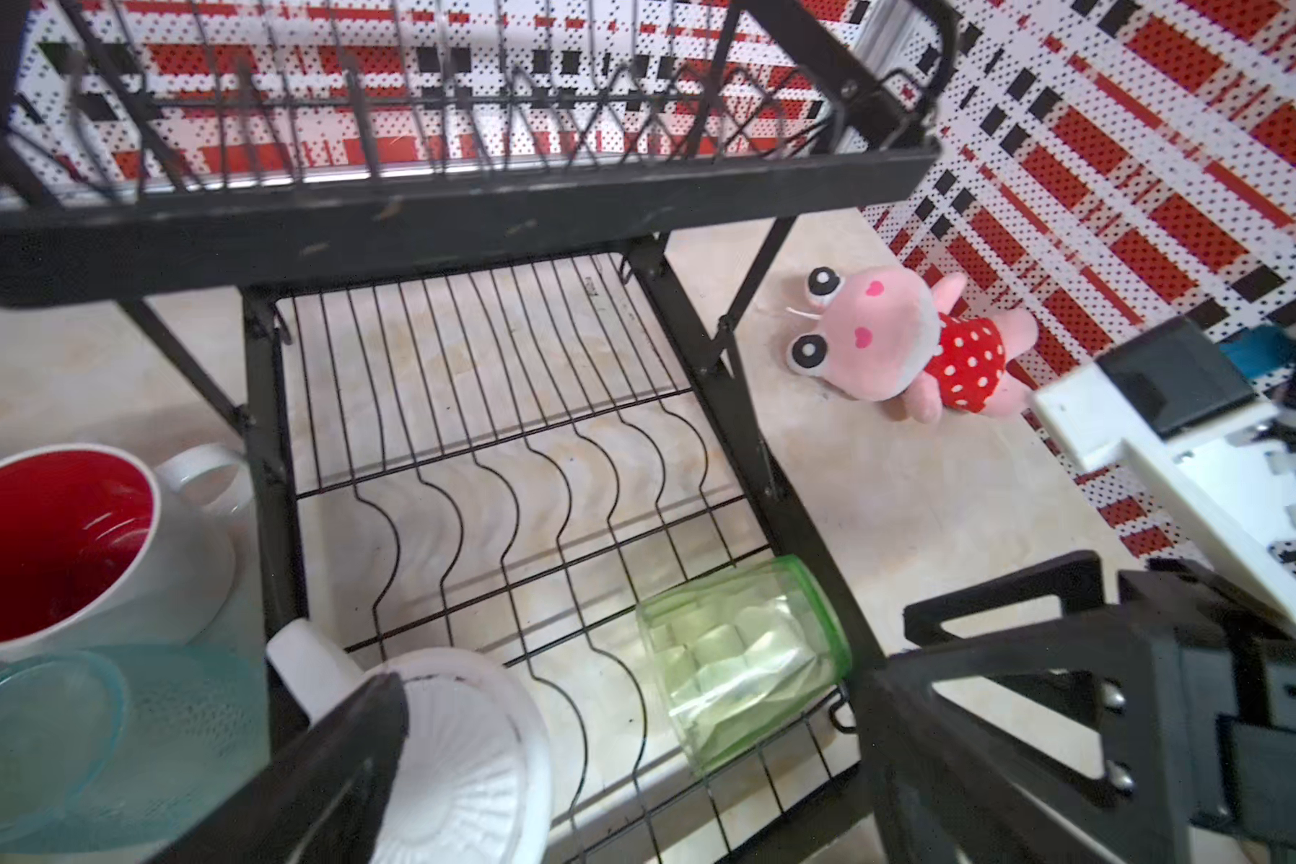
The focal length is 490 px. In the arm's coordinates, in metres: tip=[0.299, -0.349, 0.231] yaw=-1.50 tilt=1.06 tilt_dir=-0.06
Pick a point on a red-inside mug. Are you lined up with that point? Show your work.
Red-inside mug: at (73, 555)
Spot straight below the gripper: (542, 741)
Error right in the picture ~ -0.242 m
Error up in the picture ~ 0.073 m
Picture right, in the arm's axes = (cos(yaw), sin(yaw)) = (cos(-1.50), sin(-1.50)) = (0.071, -0.997)
Picture up, in the arm's axes = (-sin(yaw), cos(yaw)) = (0.997, 0.071)
Move = error right * picture right + error up * picture up = -0.242 * (0.071, -0.997) + 0.073 * (0.997, 0.071) = (0.056, 0.246) m
Goal = tip + move = (0.299, -0.349) + (0.056, 0.246) = (0.355, -0.103) m
Length of the move = sqrt(0.056**2 + 0.246**2) = 0.252 m
Lined up (within 0.02 m)? 0.252 >= 0.02, so no
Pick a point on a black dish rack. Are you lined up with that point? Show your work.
Black dish rack: at (535, 327)
Spot straight below the gripper: (542, 741)
Error right in the picture ~ -0.031 m
Error up in the picture ~ 0.265 m
Picture right, in the arm's axes = (cos(yaw), sin(yaw)) = (cos(-1.50), sin(-1.50)) = (0.071, -0.997)
Picture up, in the arm's axes = (-sin(yaw), cos(yaw)) = (0.997, 0.071)
Move = error right * picture right + error up * picture up = -0.031 * (0.071, -0.997) + 0.265 * (0.997, 0.071) = (0.262, 0.050) m
Goal = tip + move = (0.299, -0.349) + (0.262, 0.050) = (0.561, -0.299) m
Length of the move = sqrt(0.262**2 + 0.050**2) = 0.267 m
Lined up (within 0.02 m)? 0.267 >= 0.02, so no
